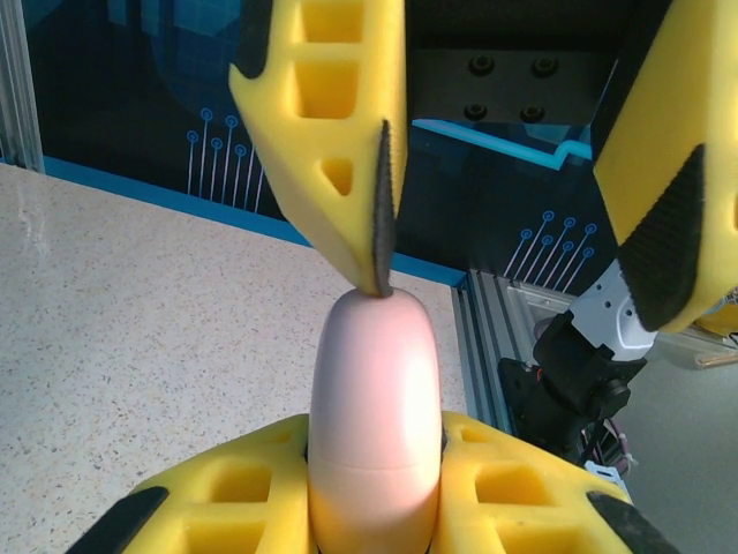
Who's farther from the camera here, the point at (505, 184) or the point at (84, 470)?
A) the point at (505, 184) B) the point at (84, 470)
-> A
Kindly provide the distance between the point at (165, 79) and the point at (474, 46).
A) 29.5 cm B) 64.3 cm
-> B
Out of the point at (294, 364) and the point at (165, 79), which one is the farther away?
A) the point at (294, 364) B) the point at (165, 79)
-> B
